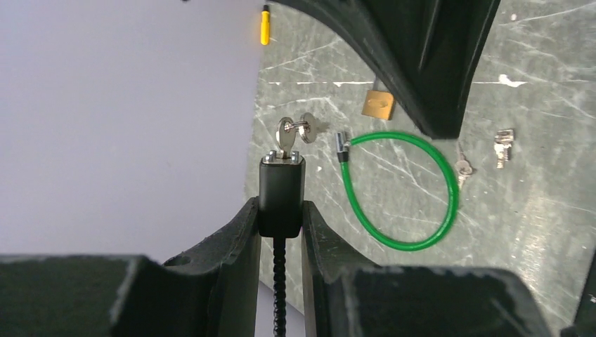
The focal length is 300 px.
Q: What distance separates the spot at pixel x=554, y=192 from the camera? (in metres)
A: 0.364 meters
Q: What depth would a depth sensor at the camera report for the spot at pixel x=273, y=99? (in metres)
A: 0.766 meters
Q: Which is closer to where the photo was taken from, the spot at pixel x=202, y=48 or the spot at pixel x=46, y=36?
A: The spot at pixel x=46, y=36
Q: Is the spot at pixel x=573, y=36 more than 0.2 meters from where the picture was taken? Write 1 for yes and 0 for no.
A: 1
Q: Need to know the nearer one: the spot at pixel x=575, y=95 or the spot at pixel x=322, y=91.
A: The spot at pixel x=575, y=95
